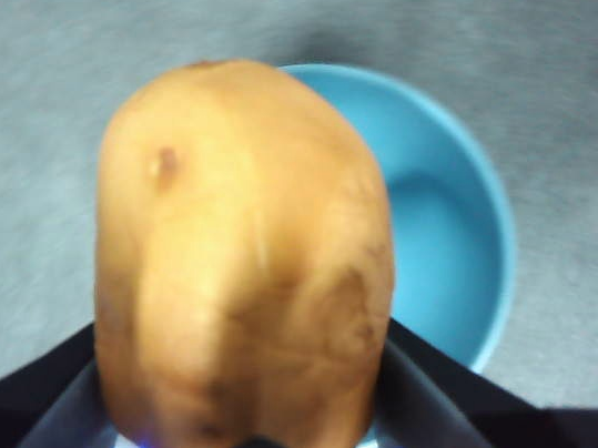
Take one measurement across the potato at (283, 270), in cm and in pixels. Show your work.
Actual size ≈ 5.2 cm
Edges: (95, 270), (393, 270)
Size in pixels = 393 - 95 = 298 px
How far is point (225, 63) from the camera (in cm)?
8.9
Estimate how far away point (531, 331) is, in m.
0.21
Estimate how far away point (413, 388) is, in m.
0.09
